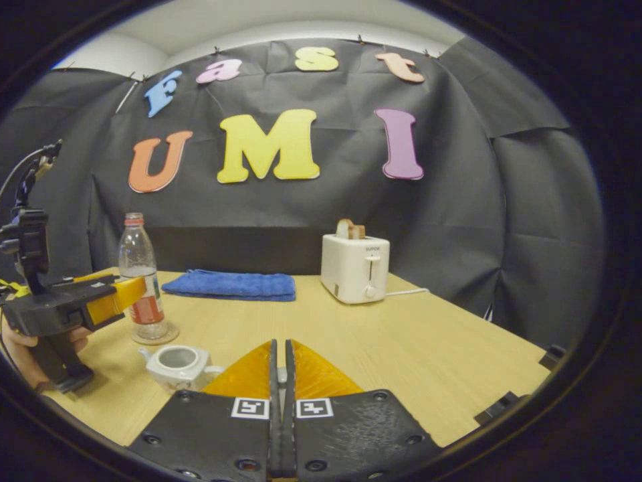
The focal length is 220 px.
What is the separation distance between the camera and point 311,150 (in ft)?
2.287

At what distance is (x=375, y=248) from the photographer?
1.616ft

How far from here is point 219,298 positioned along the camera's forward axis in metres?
0.482

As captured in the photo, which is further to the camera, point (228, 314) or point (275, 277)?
point (275, 277)

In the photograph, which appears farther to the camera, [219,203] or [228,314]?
[219,203]

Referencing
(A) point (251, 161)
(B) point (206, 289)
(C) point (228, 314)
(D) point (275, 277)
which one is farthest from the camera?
(A) point (251, 161)

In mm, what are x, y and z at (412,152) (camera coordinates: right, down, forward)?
(336, -352, 680)

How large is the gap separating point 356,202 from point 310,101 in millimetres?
474

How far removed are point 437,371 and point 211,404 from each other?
30.3cm

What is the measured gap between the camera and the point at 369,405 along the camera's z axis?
2.38 inches

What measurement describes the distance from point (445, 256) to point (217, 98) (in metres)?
1.145

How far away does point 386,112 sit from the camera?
2.187 feet

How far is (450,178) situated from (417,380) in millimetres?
745

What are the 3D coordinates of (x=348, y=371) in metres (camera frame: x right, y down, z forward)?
(0.045, 0.191, 0.243)

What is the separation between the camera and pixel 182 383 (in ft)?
0.417

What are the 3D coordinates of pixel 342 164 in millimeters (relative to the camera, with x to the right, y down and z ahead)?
(79, -288, 697)

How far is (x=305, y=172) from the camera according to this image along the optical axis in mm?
705

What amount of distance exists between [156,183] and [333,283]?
2.605ft

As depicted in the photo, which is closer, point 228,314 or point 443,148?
point 228,314

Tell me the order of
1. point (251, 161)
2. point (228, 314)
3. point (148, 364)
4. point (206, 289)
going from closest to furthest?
1. point (148, 364)
2. point (228, 314)
3. point (206, 289)
4. point (251, 161)

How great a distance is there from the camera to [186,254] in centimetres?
71.1

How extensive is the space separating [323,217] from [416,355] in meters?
0.545

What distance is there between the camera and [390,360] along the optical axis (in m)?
0.268
